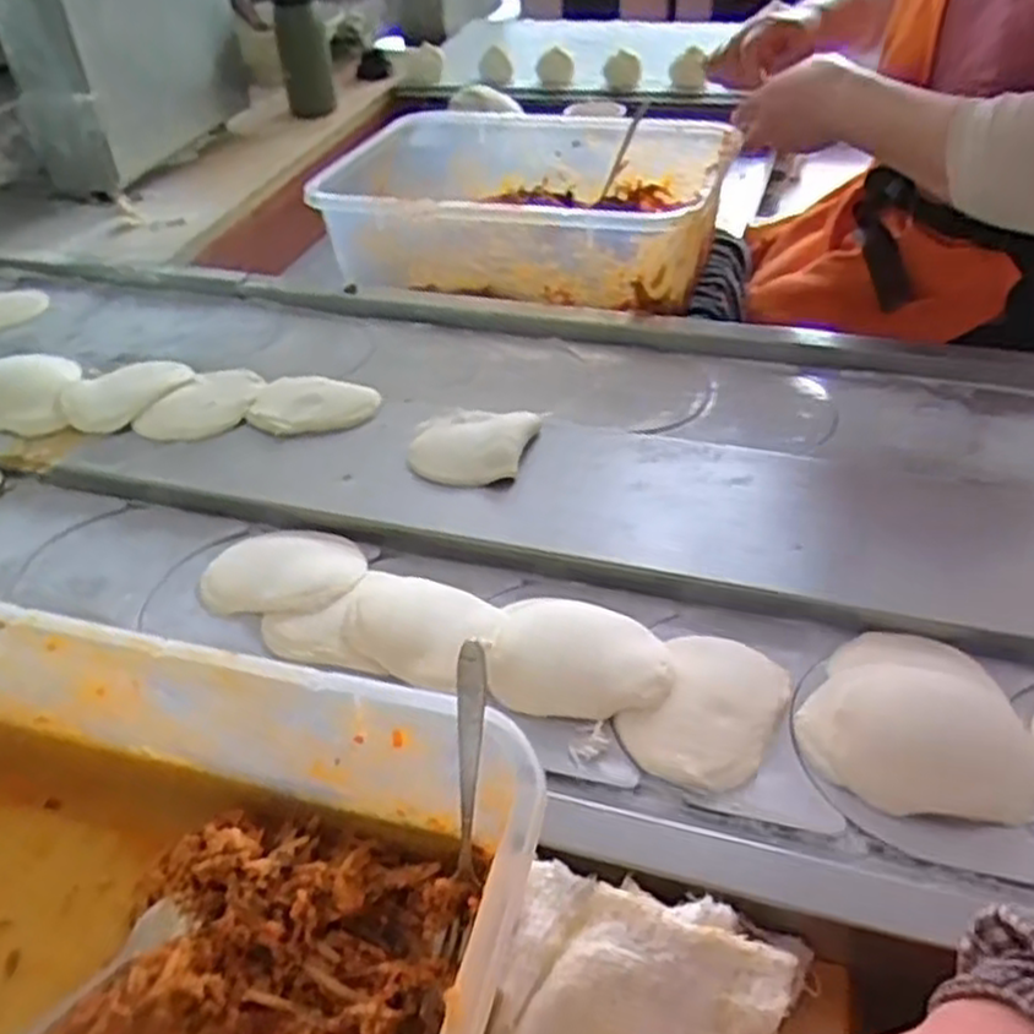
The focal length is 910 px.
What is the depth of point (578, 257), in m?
0.89
